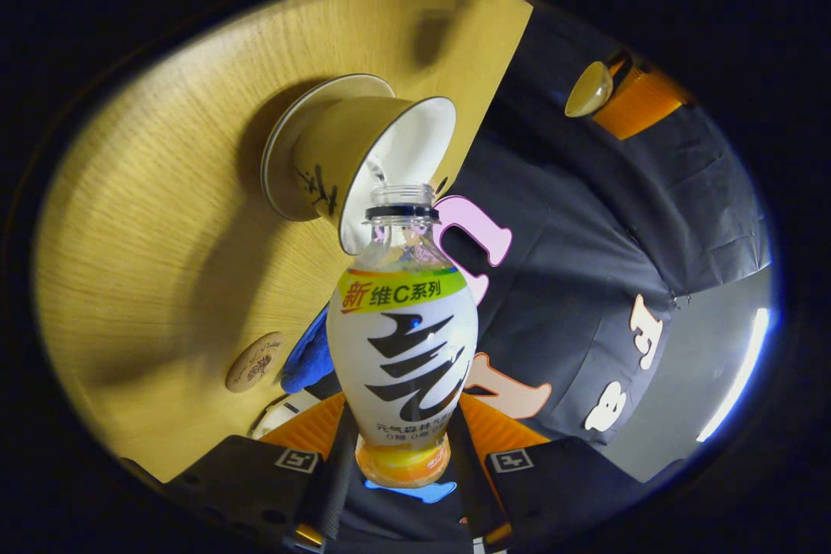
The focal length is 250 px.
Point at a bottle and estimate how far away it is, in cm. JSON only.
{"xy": [402, 324], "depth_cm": 7.9}
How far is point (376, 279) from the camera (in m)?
0.085
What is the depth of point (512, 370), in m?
0.625
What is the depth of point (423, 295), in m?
0.082
